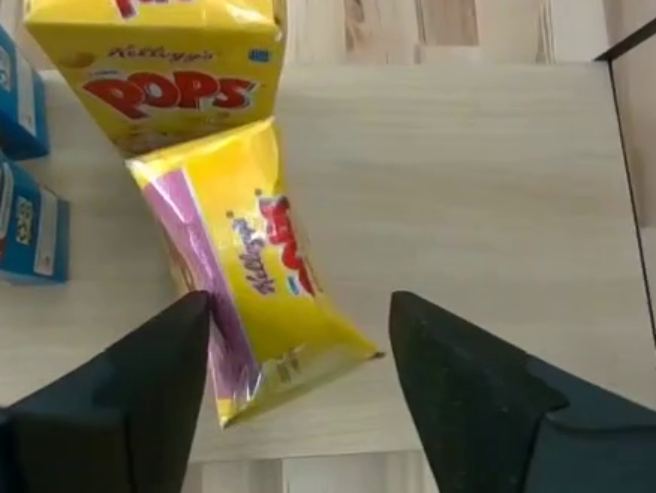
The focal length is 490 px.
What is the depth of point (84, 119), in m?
0.249
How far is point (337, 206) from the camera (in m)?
0.248
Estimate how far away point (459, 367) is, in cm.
7.6
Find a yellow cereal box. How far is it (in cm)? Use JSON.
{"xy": [158, 29], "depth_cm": 12.8}
